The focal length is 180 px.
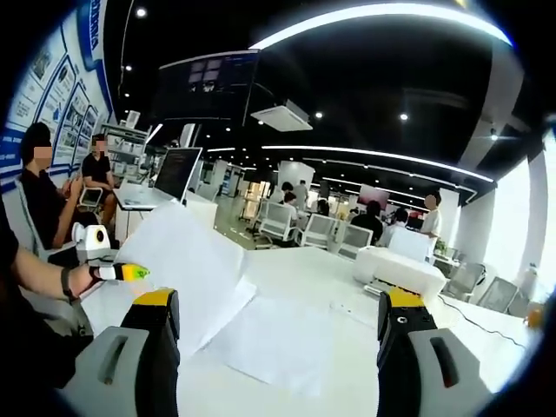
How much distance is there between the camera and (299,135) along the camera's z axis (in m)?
4.451

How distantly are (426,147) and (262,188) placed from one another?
423.4cm

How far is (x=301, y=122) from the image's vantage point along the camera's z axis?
10.298 feet

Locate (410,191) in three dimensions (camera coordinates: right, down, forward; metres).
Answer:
(4.139, -0.606, 4.641)

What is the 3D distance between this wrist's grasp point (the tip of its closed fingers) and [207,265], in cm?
18.7

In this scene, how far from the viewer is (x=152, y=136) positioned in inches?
165.63

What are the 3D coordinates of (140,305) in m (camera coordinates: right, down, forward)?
(-0.077, 0.053, 0.070)

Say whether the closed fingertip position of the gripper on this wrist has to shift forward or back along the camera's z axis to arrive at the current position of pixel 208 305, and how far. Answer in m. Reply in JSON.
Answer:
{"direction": "forward", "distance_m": 0.109}

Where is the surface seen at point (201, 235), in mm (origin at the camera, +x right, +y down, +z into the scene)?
(-127, 42, 285)

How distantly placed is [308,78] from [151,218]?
115.97 inches

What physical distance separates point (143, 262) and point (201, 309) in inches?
4.90

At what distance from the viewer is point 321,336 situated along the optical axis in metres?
0.328

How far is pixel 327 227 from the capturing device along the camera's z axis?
9.221 ft

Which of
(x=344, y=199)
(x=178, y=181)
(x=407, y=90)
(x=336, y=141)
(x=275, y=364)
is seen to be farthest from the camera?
(x=344, y=199)

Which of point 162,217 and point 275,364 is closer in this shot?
point 275,364

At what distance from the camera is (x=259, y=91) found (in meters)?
2.780

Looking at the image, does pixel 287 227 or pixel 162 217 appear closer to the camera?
pixel 162 217

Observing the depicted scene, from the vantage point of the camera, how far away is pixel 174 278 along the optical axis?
0.241m

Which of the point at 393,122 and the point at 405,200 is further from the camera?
the point at 405,200

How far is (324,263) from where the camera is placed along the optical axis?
895 mm

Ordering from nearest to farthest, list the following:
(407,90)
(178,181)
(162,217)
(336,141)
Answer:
(162,217) → (178,181) → (407,90) → (336,141)

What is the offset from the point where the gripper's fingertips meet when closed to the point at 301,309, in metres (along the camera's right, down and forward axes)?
(0.051, 0.206, 0.304)

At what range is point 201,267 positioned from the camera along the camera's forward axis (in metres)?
0.261

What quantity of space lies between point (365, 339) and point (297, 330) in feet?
0.568

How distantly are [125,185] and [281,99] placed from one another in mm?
2757

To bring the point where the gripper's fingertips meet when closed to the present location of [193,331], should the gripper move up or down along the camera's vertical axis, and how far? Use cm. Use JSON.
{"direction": "down", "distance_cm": 12.4}

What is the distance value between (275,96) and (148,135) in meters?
3.155
